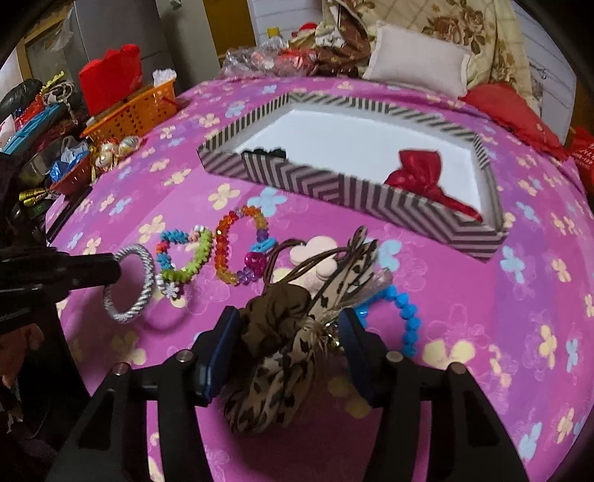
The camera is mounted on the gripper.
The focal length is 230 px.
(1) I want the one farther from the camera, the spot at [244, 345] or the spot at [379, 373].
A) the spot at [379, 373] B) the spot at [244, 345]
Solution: B) the spot at [244, 345]
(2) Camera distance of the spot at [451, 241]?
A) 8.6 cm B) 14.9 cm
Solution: B) 14.9 cm
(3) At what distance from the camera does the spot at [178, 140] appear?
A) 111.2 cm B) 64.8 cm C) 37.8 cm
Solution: C) 37.8 cm
